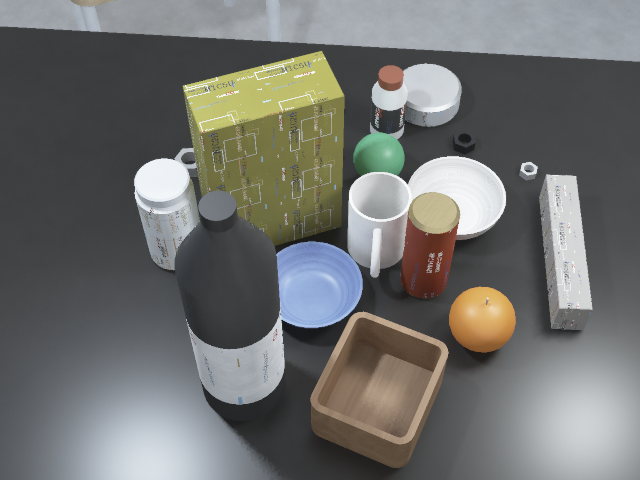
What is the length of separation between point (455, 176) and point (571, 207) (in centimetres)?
14.3

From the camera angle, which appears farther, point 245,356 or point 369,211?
point 369,211

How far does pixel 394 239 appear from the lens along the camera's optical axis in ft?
3.435

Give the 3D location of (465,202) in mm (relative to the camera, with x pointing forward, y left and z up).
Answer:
(1137, -174, 45)

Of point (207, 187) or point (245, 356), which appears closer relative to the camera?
point (245, 356)

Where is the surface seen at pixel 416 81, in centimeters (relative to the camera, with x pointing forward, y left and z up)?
(120.9, -12.3, 20.2)

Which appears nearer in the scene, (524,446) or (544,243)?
(524,446)

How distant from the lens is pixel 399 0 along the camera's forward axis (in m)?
2.494

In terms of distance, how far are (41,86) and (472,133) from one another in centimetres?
56.7

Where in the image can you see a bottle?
(233, 310)

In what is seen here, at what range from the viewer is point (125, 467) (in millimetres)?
953

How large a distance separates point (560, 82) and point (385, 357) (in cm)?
47.9

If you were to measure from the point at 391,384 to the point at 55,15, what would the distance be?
71.12 inches

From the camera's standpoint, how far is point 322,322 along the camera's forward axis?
1.035 m

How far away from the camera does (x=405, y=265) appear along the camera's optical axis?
103.3cm

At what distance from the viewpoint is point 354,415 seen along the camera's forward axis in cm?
98.1

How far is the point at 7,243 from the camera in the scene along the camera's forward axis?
3.642ft

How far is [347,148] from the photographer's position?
1.192m
